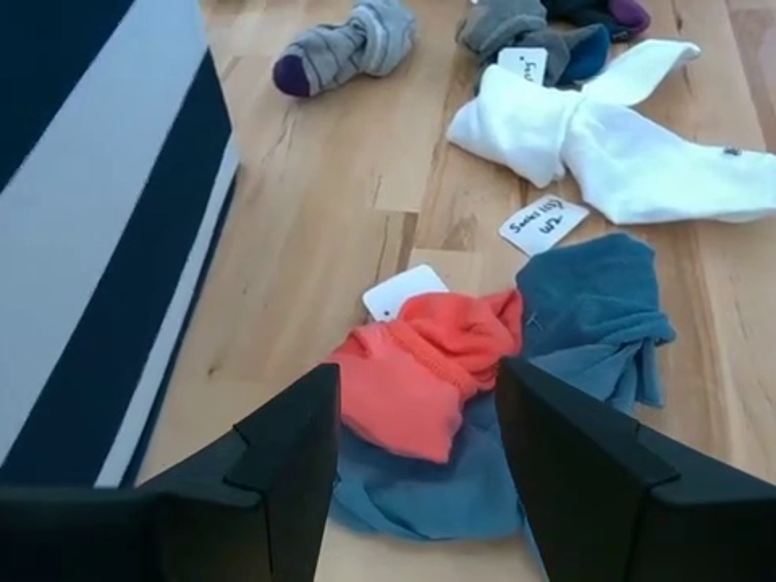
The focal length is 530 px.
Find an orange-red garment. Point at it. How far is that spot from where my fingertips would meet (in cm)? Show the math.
Where the fingertips would meet: pixel (424, 387), depth ≈ 11.0 cm
Orange-red garment: pixel (416, 361), depth ≈ 24.7 cm
Forward = object depth - fingertip depth = 24.7 - 11.0 = 13.7 cm
Right of the fingertips ≈ 0.9 cm
Down from the fingertips ≈ 1.2 cm
Total distance = √(forward² + right² + down²) = √(13.7² + 0.9² + 1.2²) = 13.8 cm
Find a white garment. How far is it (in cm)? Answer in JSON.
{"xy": [657, 178], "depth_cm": 32.4}
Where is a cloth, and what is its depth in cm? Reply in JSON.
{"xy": [348, 49], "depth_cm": 42.8}
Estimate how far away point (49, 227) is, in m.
0.201
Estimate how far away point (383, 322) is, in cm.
26.7
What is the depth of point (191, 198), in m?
0.325
